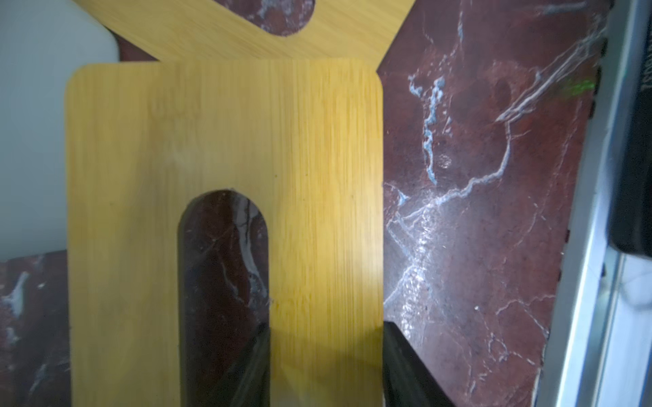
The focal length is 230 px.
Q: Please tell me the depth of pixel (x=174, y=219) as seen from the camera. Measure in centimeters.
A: ~8.9 cm
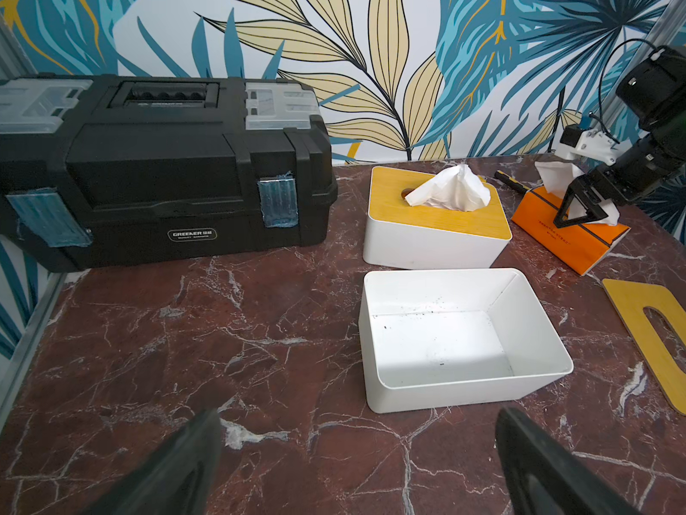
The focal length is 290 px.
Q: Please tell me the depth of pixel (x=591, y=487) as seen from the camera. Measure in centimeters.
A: ~5.9 cm
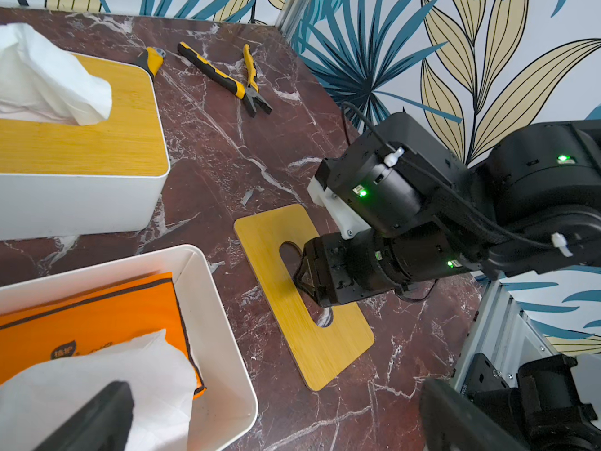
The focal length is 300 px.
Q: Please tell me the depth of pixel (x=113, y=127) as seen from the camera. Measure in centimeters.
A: ~24.1 cm
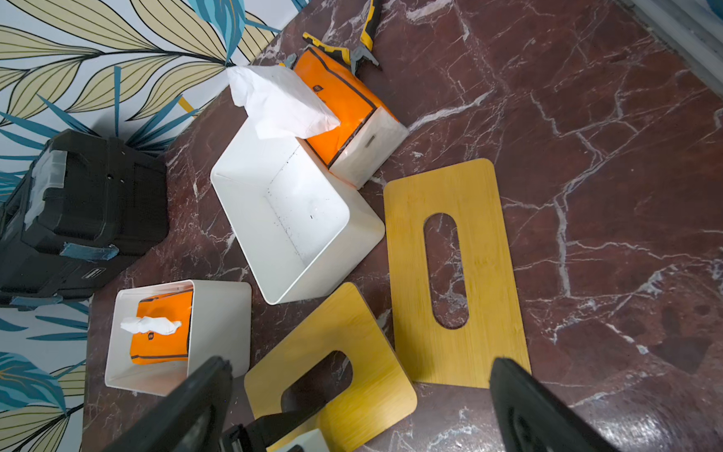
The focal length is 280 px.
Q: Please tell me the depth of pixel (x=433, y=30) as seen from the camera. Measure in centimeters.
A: ~35.3 cm
